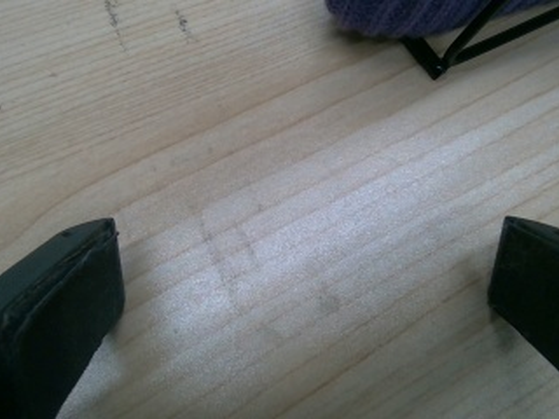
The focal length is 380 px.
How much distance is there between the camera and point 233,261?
0.104 m

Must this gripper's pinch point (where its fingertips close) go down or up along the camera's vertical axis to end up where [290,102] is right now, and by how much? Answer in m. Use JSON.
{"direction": "up", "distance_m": 0.041}

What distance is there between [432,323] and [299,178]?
5.3 cm

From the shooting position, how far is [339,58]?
12.5cm

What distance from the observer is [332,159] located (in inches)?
4.46

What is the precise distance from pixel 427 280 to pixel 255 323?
0.047 m

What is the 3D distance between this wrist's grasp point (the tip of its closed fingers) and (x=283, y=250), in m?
0.011

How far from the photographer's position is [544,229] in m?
0.075

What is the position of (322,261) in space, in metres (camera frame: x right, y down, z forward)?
(0.012, 0.014, 0.104)

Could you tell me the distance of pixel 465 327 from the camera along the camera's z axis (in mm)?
99

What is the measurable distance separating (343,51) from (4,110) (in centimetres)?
11.0

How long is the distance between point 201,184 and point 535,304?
0.084 m

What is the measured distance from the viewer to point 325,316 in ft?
0.327

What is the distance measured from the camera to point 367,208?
109 mm

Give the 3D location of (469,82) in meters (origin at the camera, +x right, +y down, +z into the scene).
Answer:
(0.060, -0.040, 0.123)

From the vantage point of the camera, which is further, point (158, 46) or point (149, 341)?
point (158, 46)

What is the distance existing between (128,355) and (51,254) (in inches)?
1.59

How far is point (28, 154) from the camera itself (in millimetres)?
111

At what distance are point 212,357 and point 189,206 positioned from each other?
0.041 metres

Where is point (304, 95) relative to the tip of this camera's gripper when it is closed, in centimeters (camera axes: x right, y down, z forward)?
(0.2, -4.4, 0.7)

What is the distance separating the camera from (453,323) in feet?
0.326

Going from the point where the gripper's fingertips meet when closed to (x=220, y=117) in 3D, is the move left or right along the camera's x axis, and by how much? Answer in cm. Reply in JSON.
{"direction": "left", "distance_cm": 2.4}

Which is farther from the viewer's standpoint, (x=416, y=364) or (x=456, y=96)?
(x=456, y=96)

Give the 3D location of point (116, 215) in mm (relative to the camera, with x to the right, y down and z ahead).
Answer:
(-47, 2, 107)
